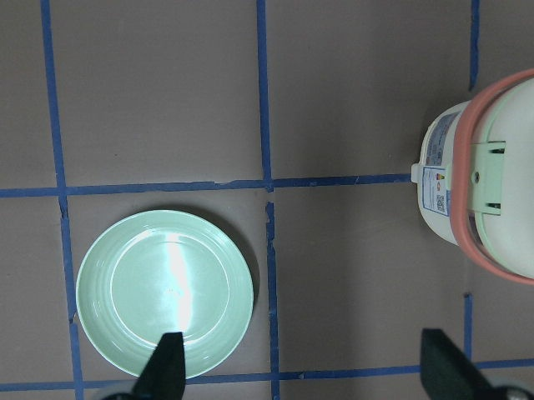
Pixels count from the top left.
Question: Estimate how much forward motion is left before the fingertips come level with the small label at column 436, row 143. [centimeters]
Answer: ~22.9 cm.

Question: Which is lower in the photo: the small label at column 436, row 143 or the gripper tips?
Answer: The gripper tips.

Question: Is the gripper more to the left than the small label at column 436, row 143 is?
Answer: Yes.

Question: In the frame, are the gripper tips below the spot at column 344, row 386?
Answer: No.

